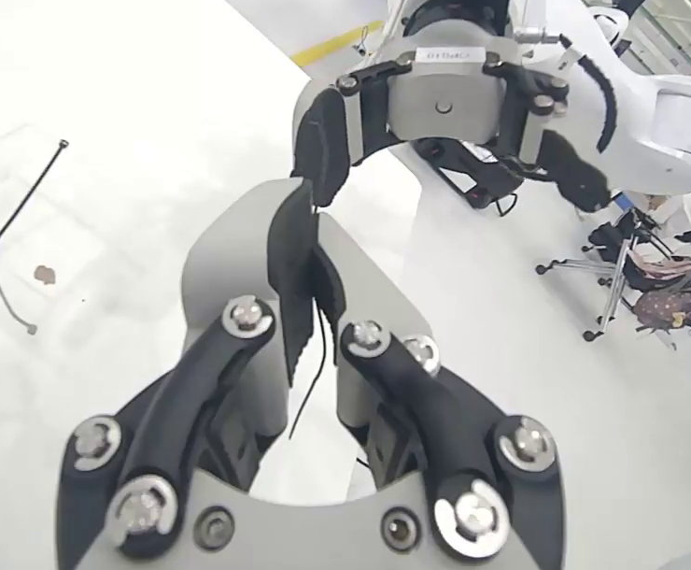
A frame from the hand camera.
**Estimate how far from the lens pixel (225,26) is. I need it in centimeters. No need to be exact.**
61 cm.

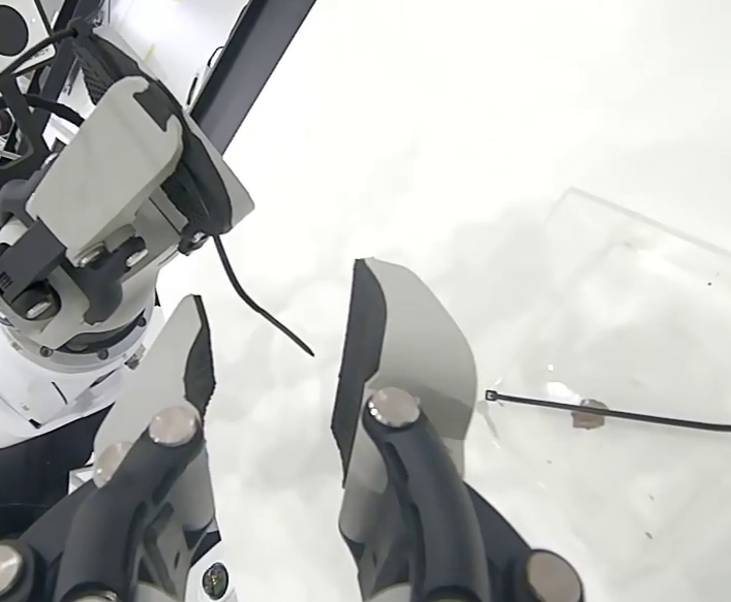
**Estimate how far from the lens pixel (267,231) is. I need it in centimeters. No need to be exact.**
40 cm.

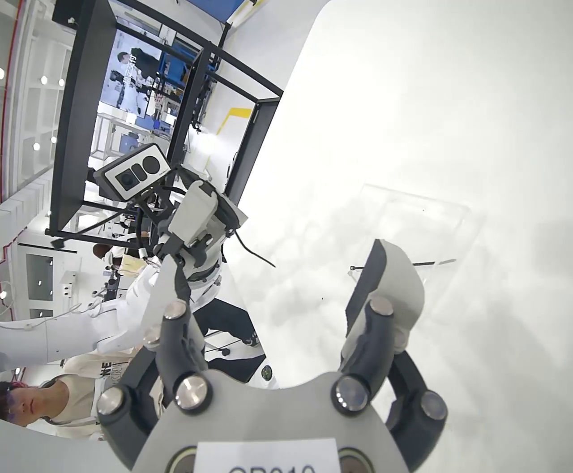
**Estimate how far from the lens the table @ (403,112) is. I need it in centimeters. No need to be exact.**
23 cm.

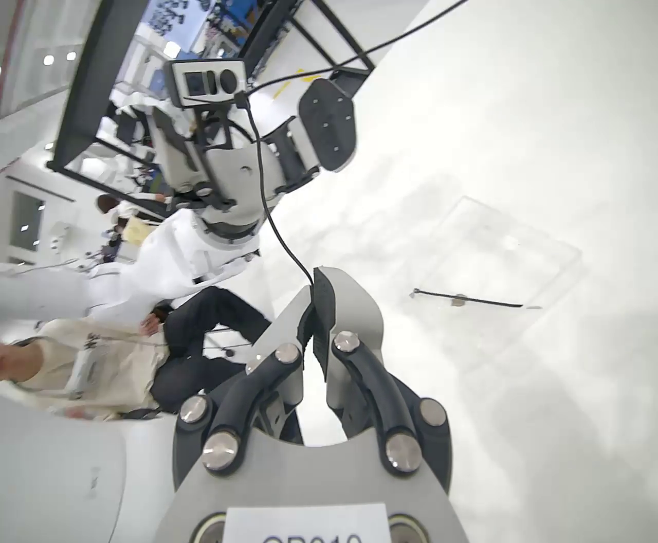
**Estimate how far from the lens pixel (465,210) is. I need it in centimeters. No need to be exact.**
24 cm.

